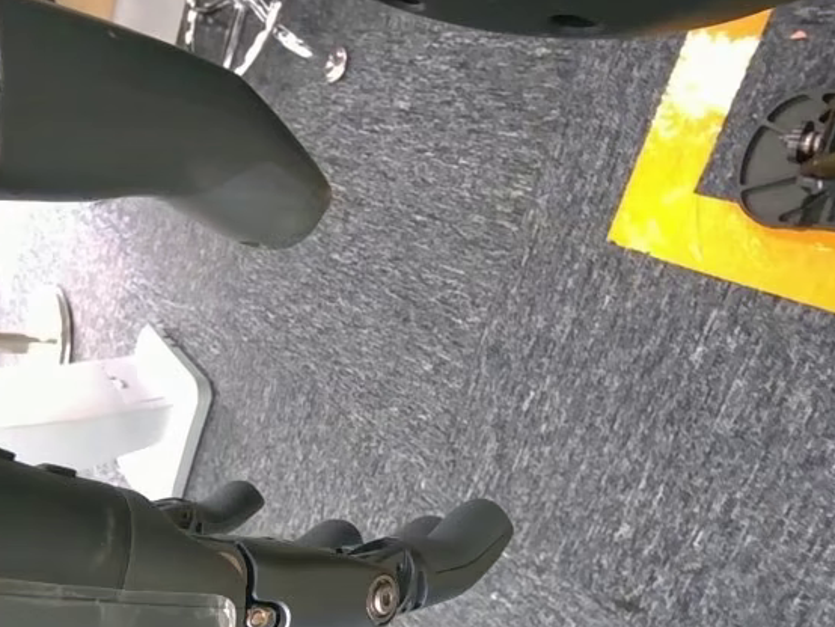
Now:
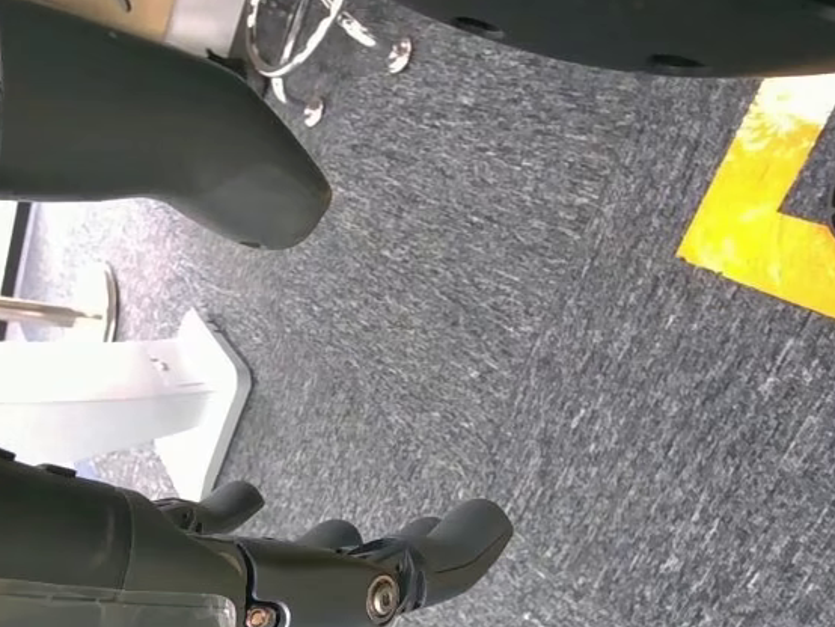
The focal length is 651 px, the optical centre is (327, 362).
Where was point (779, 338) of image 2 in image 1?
[705, 309]
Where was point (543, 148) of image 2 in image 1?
[478, 146]
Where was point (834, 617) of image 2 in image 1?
[771, 564]
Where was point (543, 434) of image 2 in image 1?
[497, 419]
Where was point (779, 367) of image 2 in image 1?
[707, 336]
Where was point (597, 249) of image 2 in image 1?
[534, 238]
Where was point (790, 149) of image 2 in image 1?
[700, 135]
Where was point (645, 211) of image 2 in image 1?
[576, 200]
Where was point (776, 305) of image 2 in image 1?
[700, 279]
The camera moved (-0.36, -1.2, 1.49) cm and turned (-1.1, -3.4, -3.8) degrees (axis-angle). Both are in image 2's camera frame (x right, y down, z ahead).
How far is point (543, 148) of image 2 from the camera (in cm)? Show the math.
Same point in image 1: (478, 146)
Lens distortion: small
Corrected for the turn = (478, 146) rotated by (1.1, 3.4, 3.8) degrees = (535, 140)
Disparity in x = 535 − 543 = -8 px, too small to triangulate
Depth ≈ 65.4 cm
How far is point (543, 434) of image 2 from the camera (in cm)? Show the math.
Same point in image 1: (497, 419)
Lens distortion: small
Corrected for the turn = (497, 419) rotated by (1.1, 3.4, 3.8) degrees = (535, 420)
Disparity in y = 420 − 434 = -14 px
Pixels from centre = 420 − 362 = 58 px
Depth = (focal length × move down − pixels from centre × move ahead) ÷ disparity = (651 × (-1.2) − 58 × 1.49) ÷ (-14) = (-781.2 − 86.42) ÷ (-14) = -867.62 ÷ (-14) = 62.0 cm
